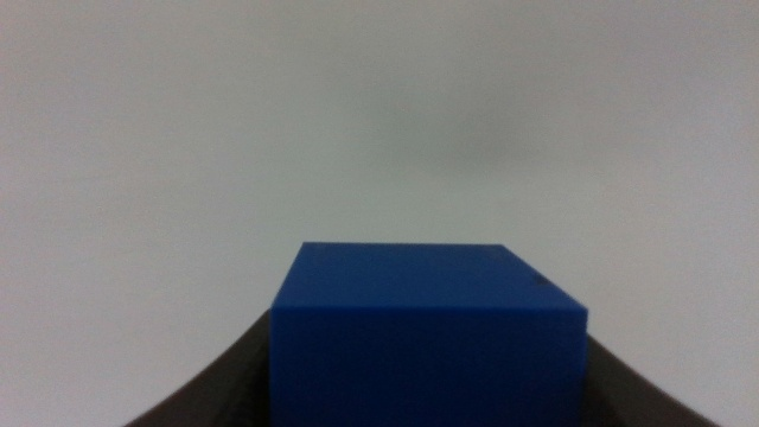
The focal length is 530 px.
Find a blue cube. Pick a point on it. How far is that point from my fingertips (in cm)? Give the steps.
Where the fingertips would meet: pixel (404, 360), depth: about 11.9 cm
Blue cube: pixel (428, 333), depth: about 9.1 cm
Forward = object depth - fingertip depth = 9.1 - 11.9 = -2.8 cm
Right of the fingertips: about 0.2 cm
Down from the fingertips: about -1.2 cm
Straight-line distance = sqrt(forward^2 + right^2 + down^2) = sqrt((-2.8)^2 + 0.2^2 + (-1.2)^2) = 3.1 cm
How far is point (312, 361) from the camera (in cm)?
9.0
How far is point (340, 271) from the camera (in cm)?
11.7
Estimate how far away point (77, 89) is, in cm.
20.5
